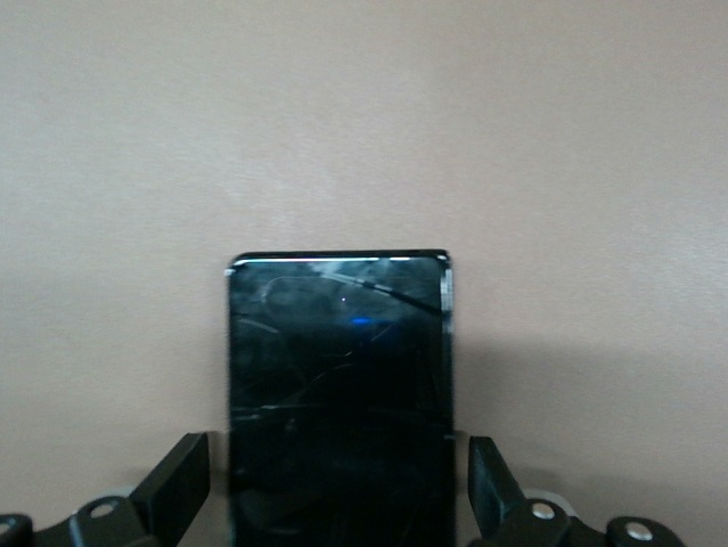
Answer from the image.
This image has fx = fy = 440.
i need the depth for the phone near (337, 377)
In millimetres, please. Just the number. 144
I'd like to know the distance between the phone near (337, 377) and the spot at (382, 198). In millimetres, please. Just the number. 62
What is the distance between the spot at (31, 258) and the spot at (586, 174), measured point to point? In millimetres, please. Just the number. 195
